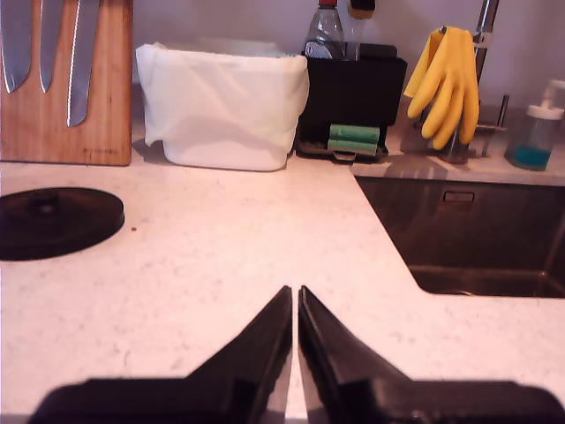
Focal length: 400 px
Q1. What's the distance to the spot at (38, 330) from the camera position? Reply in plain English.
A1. The camera is separated from the spot at (38, 330) by 11.6 inches.

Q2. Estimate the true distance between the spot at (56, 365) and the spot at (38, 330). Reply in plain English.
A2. Between the spot at (56, 365) and the spot at (38, 330), the distance is 1.7 inches.

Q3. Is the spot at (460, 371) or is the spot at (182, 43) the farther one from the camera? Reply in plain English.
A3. Seen from the camera, of the spot at (460, 371) and the spot at (182, 43) the further one is the spot at (182, 43).

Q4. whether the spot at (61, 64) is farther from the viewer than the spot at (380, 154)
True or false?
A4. False.

